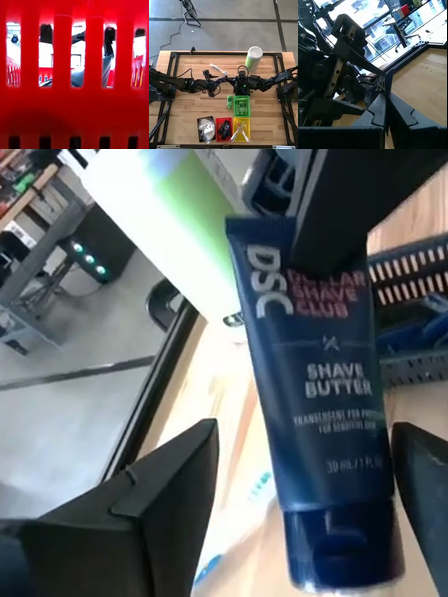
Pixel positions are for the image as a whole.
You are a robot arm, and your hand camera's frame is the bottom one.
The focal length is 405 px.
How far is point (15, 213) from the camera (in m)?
2.935
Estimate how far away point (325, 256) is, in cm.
10.3
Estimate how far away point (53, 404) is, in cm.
264.8
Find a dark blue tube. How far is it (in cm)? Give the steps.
Location: (316, 398)
Edge pixels: (263, 408), (381, 386)
Size in pixels = √((381 − 263)² + (408 − 386)²) = 120 px
Real size ≈ 3.2 cm
Depth = focal length × real size ÷ size in pixels = 405 × 3.2 ÷ 120 = 10.8 cm
